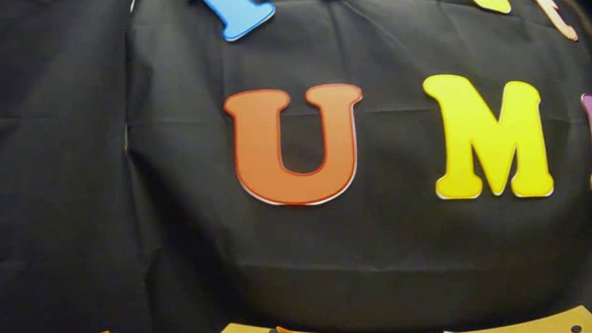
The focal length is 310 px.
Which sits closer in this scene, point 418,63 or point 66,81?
point 66,81

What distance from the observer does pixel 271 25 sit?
0.71 metres

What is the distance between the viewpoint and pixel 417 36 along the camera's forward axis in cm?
65.2

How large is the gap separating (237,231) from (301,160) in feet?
0.75

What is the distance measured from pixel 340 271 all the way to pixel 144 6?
943mm

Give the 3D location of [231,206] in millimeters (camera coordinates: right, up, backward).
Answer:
(-142, -101, -667)

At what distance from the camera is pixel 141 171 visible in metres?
0.67

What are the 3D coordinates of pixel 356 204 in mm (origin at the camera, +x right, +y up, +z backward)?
(129, -84, -631)

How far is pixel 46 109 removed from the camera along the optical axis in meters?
0.48

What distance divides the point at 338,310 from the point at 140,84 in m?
0.77

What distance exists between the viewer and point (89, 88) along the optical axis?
0.57 meters

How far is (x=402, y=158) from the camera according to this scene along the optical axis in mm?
626

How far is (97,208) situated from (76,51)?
1.439ft

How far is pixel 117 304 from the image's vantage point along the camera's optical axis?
56.8cm

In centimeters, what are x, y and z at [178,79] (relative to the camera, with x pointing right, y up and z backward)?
(-27.1, 25.1, -69.1)

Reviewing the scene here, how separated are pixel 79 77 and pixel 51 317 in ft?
2.08

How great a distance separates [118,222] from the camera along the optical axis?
0.61 metres

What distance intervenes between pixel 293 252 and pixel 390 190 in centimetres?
25.5

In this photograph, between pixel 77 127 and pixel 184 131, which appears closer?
pixel 77 127

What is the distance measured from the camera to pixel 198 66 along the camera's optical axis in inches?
27.90
